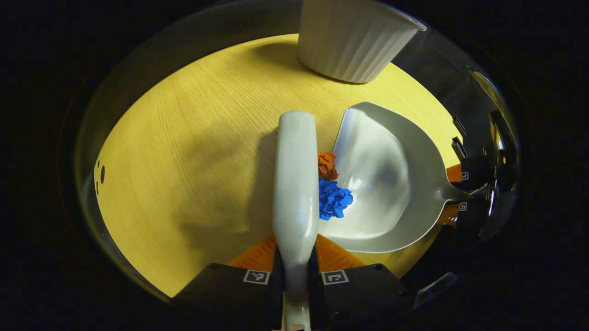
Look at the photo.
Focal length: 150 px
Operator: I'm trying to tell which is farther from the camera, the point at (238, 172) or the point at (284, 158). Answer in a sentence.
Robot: The point at (238, 172) sits farther back.
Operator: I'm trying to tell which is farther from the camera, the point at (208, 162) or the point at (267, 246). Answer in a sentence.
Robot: The point at (208, 162) sits farther back.
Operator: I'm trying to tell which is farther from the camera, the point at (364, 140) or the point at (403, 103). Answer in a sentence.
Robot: The point at (403, 103) sits farther back.
